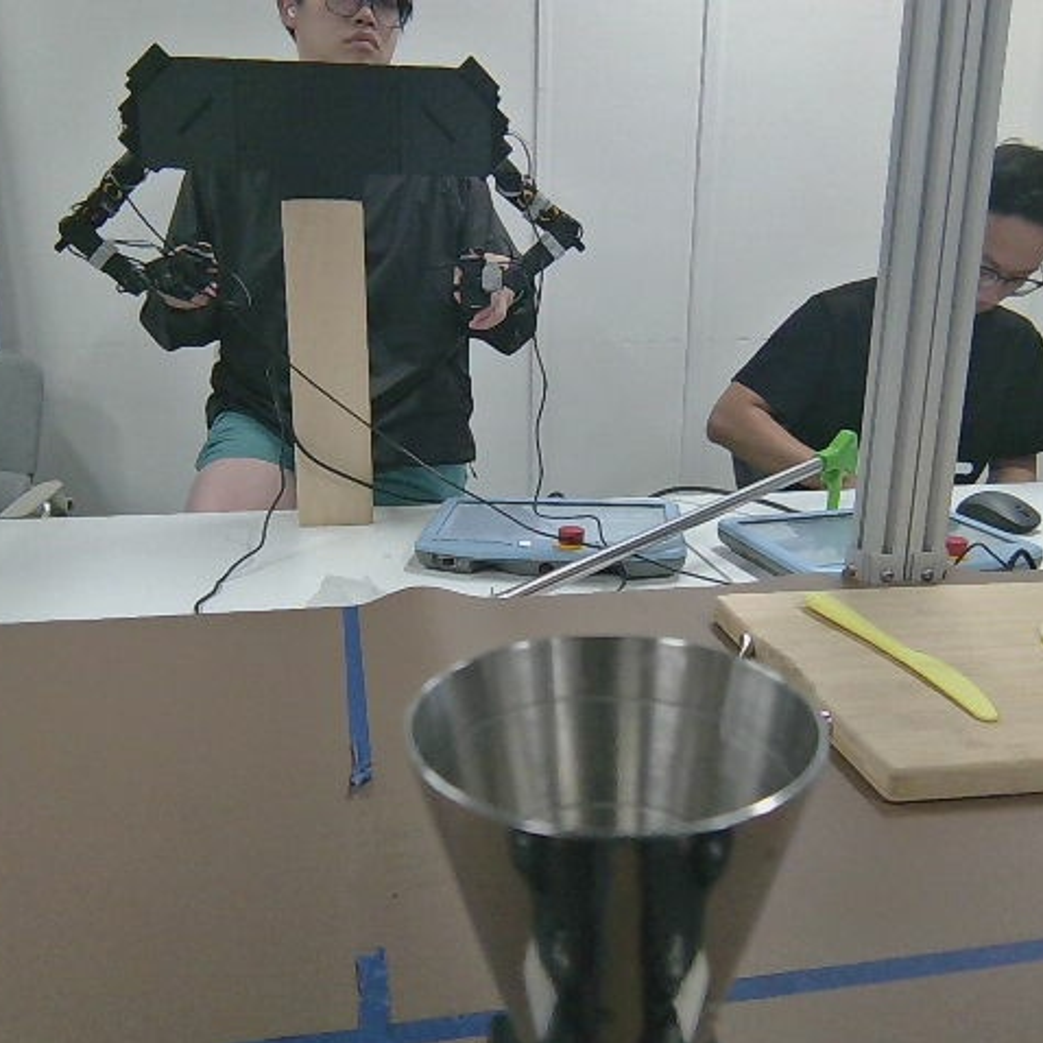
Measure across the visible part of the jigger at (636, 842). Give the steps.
Physical size ≈ 6.7 cm
Edge pixels: (444, 842), (784, 842)
Apparent size = 784 - 444 = 340 px
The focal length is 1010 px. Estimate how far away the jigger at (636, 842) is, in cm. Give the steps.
Distance from the camera = focal length * physical size / apparent size = 1010 * 6.7 / 340 = 19.9 cm
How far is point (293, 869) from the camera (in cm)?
40.1
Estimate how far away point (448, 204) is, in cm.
161.0
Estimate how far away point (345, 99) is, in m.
1.163
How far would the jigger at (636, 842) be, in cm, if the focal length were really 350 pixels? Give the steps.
Distance from the camera = focal length * physical size / apparent size = 350 * 6.7 / 340 = 6.9 cm
